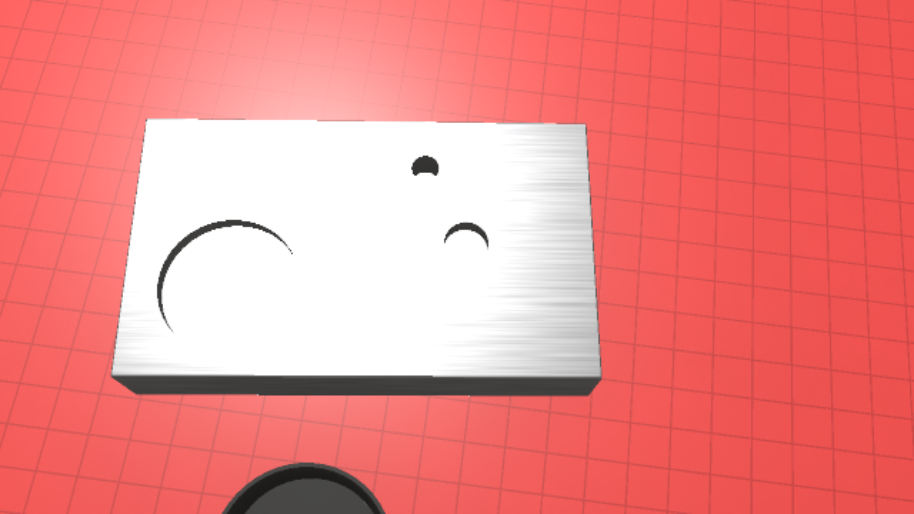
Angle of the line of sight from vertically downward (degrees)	21
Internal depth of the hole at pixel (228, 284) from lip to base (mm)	5
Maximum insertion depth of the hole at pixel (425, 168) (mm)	12
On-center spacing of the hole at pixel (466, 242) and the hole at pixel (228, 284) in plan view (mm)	75
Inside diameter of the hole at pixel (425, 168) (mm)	9
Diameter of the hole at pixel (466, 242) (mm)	14
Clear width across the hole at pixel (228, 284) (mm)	44
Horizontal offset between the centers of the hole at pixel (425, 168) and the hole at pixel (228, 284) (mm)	73
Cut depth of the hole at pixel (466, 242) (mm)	7
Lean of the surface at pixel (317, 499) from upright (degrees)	90
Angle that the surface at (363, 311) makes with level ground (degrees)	0
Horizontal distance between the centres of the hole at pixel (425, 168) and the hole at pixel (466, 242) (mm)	29
